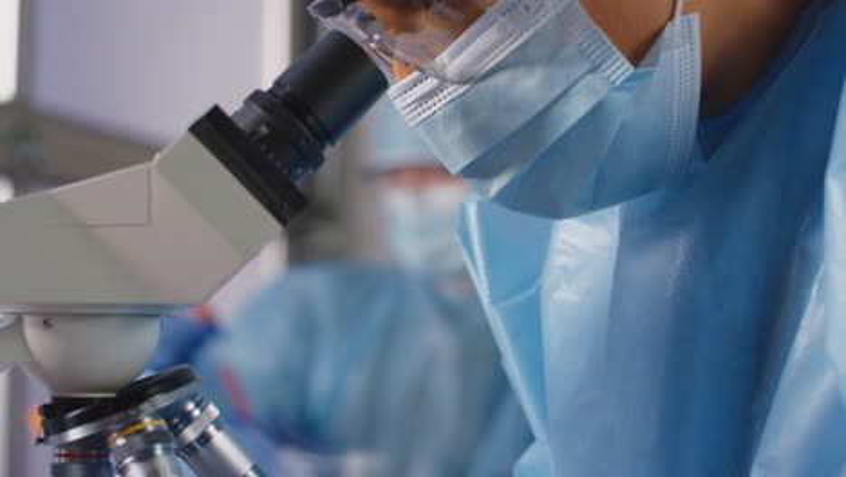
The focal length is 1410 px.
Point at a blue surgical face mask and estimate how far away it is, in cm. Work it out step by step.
Position in the image: (425, 228)
Endpoints: (413, 190), (440, 277)
Apparent size = sqrt((440 - 413)^2 + (277 - 190)^2) = 91 px
Actual size: about 12.5 cm
Distance = focal length * actual size / apparent size = 1410 * 12.5 / 91 = 193.7 cm
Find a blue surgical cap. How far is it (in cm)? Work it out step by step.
Position in the image: (394, 141)
Endpoints: (371, 116), (414, 165)
Apparent size = sqrt((414 - 371)^2 + (165 - 116)^2) = 65 px
Actual size: about 9.4 cm
Distance = focal length * actual size / apparent size = 1410 * 9.4 / 65 = 203.9 cm
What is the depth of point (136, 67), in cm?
157.5
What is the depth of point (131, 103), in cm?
157.7
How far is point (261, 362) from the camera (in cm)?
177.0
